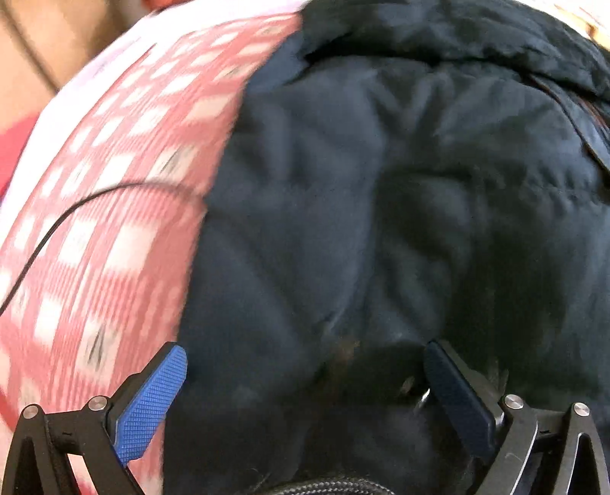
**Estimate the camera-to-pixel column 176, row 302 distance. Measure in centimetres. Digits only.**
11.3

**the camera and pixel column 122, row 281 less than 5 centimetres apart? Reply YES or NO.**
NO

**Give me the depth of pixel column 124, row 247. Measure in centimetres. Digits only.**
12.9

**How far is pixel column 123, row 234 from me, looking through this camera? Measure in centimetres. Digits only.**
13.4

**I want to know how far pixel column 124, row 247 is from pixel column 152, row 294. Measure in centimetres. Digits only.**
4.6

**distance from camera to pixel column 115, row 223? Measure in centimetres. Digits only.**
13.8

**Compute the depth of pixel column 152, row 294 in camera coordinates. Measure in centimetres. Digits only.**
11.6

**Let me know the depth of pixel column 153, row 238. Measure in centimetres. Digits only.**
12.9

